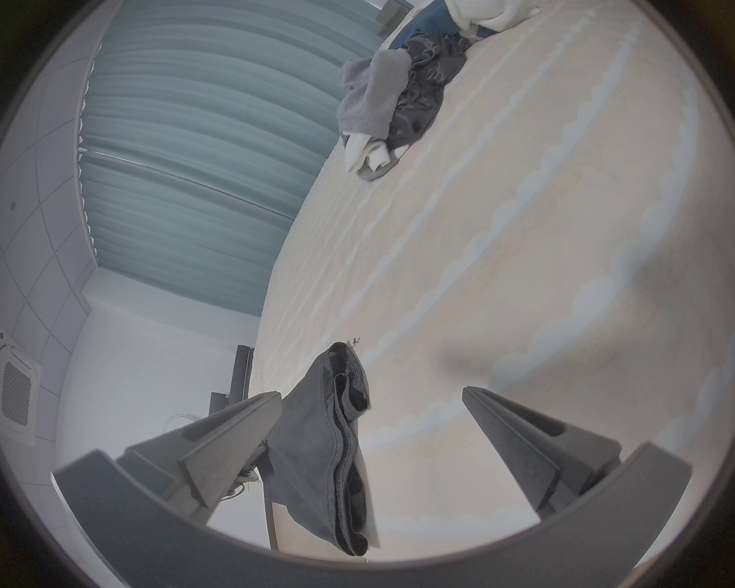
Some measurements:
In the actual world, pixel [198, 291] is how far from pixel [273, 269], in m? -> 1.513 metres
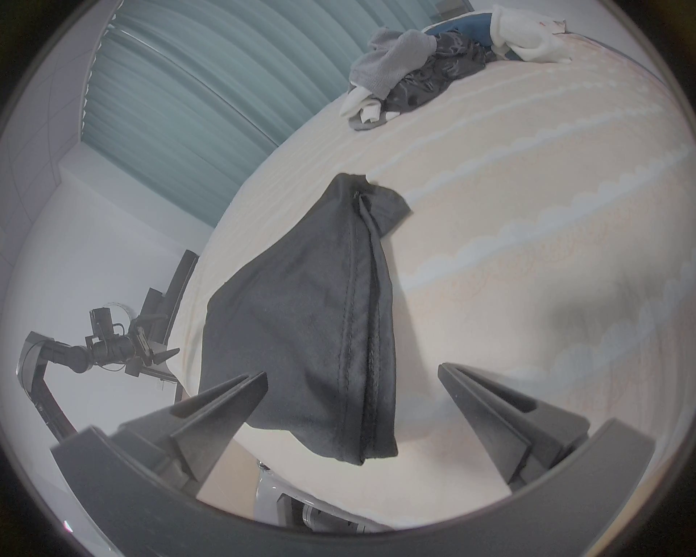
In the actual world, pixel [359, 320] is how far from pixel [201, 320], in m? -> 0.510 metres
